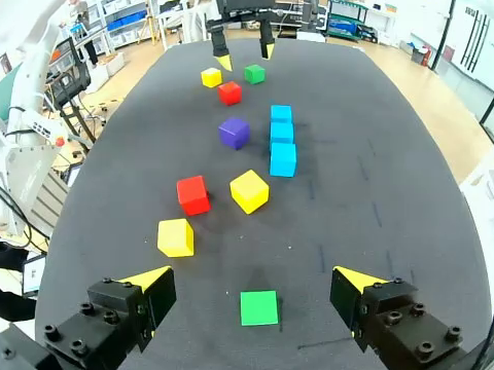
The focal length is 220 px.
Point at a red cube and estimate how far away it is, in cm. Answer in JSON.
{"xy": [190, 190], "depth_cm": 22.7}
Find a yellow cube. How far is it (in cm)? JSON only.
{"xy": [250, 190], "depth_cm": 22.8}
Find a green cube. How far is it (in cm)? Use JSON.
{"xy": [257, 304], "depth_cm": 16.5}
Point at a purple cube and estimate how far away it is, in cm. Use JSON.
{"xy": [235, 130], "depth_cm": 28.1}
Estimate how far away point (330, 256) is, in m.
0.218
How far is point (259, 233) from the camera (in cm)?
23.4
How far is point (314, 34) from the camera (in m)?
1.983
